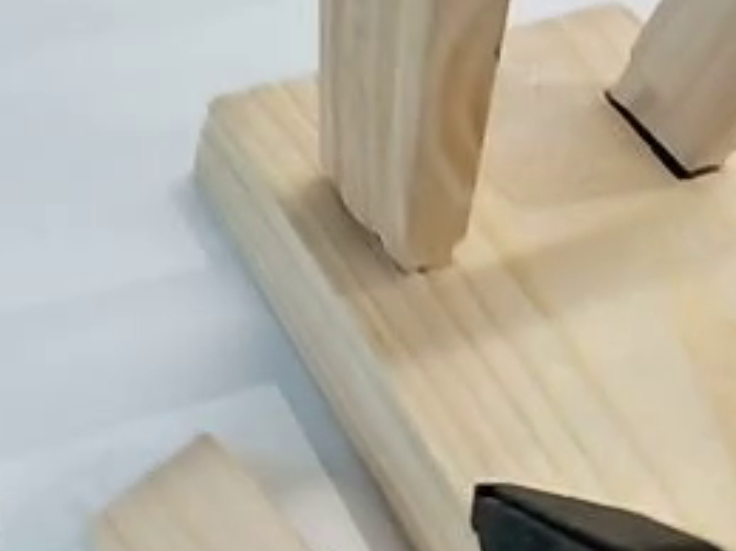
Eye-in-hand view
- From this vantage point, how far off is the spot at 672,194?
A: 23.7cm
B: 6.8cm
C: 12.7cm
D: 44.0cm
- A
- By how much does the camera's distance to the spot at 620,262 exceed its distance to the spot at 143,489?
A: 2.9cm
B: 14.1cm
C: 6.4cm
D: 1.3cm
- C
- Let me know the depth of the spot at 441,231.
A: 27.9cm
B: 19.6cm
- B
